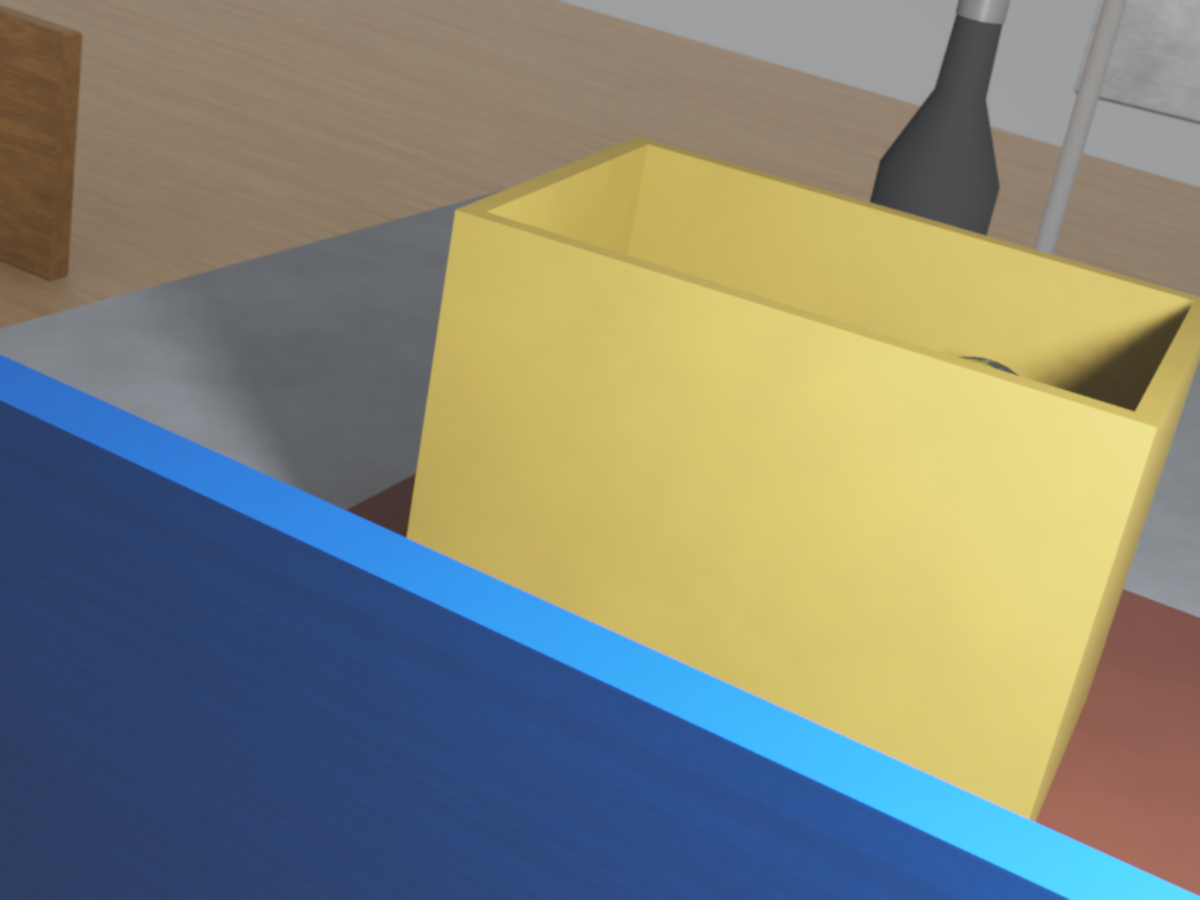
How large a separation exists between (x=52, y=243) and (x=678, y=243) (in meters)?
2.239

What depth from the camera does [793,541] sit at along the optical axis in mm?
756

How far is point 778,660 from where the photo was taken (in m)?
0.776

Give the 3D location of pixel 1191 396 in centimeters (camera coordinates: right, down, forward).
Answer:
(45.9, -4.2, 141.5)

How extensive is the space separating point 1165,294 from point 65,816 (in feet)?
1.875

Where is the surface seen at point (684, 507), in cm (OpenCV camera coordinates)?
(3.6, 2.4, 77.2)

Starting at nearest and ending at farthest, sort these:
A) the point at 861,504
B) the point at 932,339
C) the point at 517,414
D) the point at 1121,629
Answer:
the point at 861,504 → the point at 517,414 → the point at 932,339 → the point at 1121,629

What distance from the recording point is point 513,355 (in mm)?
784

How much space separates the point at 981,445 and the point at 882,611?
85 millimetres

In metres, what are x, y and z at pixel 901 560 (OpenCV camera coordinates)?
(0.122, 0.045, 0.739)

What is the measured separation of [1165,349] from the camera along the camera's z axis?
0.859 metres

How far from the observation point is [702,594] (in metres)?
0.782

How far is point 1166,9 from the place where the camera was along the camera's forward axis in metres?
2.312

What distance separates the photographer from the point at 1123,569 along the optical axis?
32.78 inches

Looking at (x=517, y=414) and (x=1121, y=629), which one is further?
(x=1121, y=629)

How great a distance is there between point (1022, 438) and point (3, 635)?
39.3cm

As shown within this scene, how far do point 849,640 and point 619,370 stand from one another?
14.8cm

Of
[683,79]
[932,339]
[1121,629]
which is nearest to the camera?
[932,339]

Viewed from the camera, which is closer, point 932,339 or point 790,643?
point 790,643

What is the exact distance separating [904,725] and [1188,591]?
39.4 centimetres

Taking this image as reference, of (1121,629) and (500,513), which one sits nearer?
(500,513)

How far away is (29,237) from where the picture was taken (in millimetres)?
2985

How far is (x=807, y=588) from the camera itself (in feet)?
2.494
